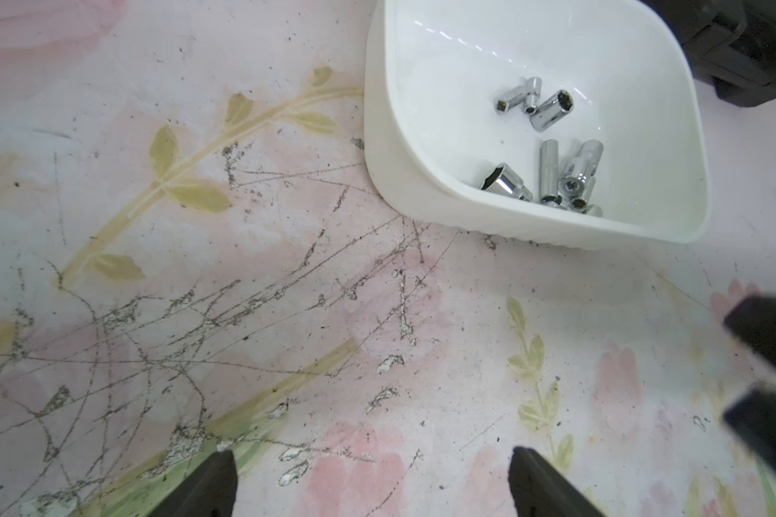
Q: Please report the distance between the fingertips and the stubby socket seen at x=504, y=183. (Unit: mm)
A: 193 mm.
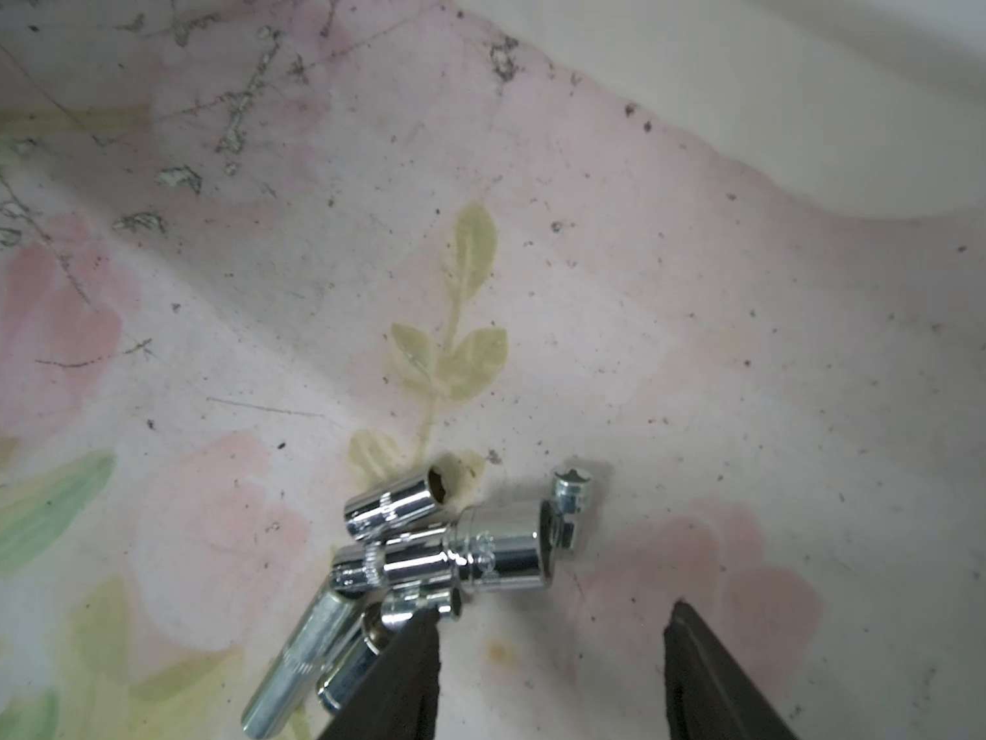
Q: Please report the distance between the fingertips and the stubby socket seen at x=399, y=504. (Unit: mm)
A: 48 mm.
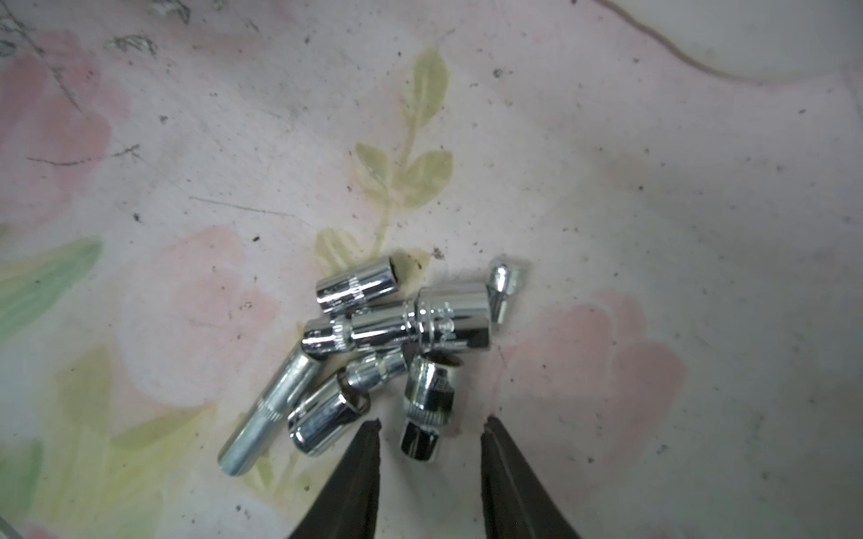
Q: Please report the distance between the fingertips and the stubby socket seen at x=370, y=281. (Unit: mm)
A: 49 mm.
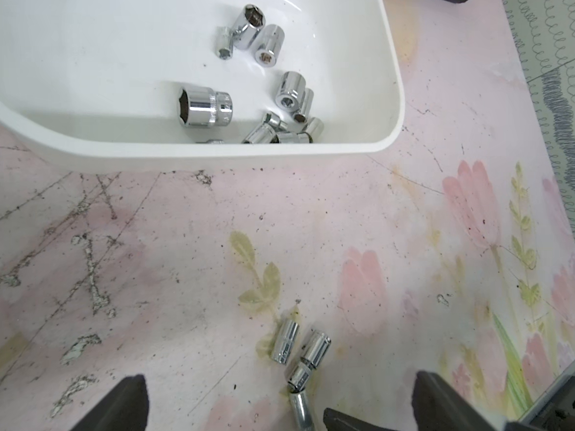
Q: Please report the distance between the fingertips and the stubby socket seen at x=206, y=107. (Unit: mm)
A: 165 mm.
